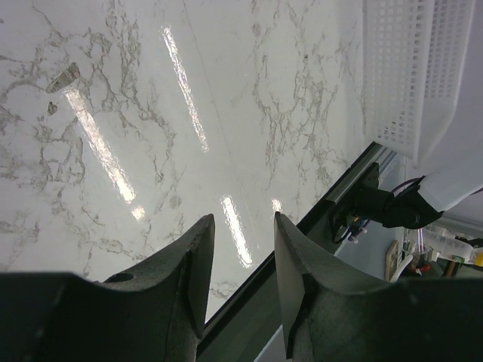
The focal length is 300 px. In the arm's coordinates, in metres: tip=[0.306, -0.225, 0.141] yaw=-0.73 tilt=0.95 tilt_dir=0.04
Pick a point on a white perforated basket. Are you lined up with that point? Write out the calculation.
White perforated basket: at (415, 38)
Spot straight below the gripper: (127, 174)
Gap right in the picture ≈ 0.378 m
Gap up in the picture ≈ 0.140 m
Picture right, in the arm's axes = (cos(yaw), sin(yaw)) = (cos(-0.73), sin(-0.73)) = (0.745, -0.667)
Picture up, in the arm's axes = (-sin(yaw), cos(yaw)) = (0.667, 0.745)
Move = gap right * picture right + gap up * picture up = 0.378 * (0.745, -0.667) + 0.140 * (0.667, 0.745) = (0.375, -0.148) m
Goal = tip + move = (0.306, -0.225) + (0.375, -0.148) = (0.681, -0.373) m
Distance to move = sqrt(0.375^2 + (-0.148)^2) = 0.403 m
Lined up (within 0.02 m)? 0.403 >= 0.02, so no
